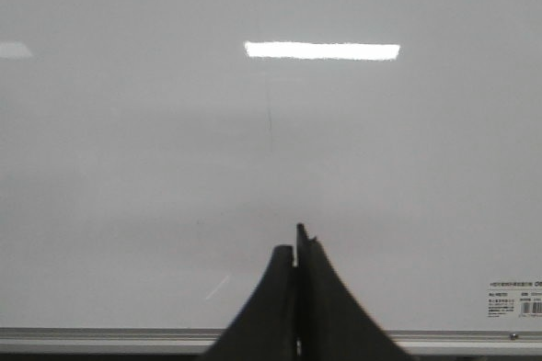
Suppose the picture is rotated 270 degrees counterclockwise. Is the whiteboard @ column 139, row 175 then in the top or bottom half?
top
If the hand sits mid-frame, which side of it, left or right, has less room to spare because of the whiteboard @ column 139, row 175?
left
